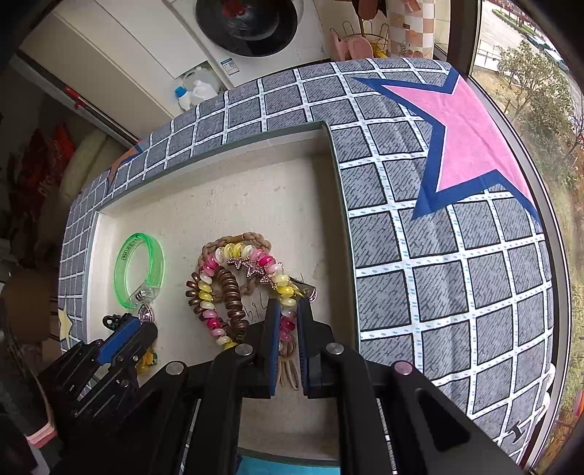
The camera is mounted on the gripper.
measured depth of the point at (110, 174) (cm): 28.0
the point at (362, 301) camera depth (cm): 12.9
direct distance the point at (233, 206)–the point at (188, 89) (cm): 123.0
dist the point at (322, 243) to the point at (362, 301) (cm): 4.5
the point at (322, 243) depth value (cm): 14.2
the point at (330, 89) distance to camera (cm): 17.5
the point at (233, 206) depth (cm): 17.2
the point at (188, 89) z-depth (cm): 91.7
